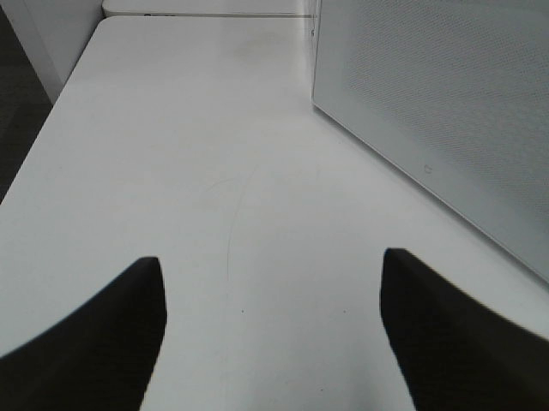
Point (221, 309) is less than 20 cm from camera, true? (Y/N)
N
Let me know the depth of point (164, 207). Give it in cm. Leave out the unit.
45.0
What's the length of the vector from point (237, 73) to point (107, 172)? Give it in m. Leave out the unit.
0.233
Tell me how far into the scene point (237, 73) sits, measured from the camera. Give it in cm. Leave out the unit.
60.3
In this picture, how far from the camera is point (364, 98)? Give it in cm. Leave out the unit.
44.0
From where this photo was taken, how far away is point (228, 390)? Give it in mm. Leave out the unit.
335
